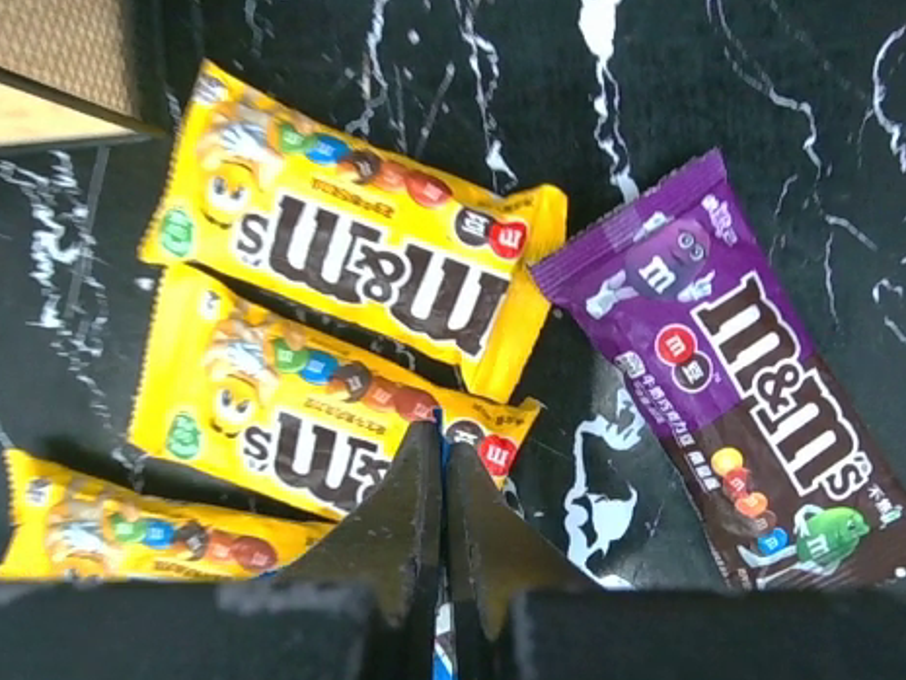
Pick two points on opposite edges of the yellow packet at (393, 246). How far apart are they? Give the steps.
True span ≈ 12.1 cm
Edges: (174, 167), (547, 302)
Span in pixels = sqrt((547 - 174)^2 + (302 - 167)^2) = 397 px
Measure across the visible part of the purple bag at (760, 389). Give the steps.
True span ≈ 5.2 cm
Edges: (664, 446), (818, 355)
Span in pixels = sqrt((818 - 664)^2 + (446 - 355)^2) = 179 px
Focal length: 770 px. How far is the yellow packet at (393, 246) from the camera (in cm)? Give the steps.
Distance from the camera = focal length * true span / span in pixels = 770 * 12.1 / 397 = 23.5 cm
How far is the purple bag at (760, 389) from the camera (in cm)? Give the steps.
Distance from the camera = focal length * true span / span in pixels = 770 * 5.2 / 179 = 22.4 cm
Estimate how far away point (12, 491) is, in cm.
26.9
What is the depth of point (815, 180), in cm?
22.7
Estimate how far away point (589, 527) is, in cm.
24.8
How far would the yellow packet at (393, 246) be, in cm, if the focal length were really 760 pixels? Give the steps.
Distance from the camera = focal length * true span / span in pixels = 760 * 12.1 / 397 = 23.2 cm
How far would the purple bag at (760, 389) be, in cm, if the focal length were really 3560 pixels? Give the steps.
Distance from the camera = focal length * true span / span in pixels = 3560 * 5.2 / 179 = 103.4 cm
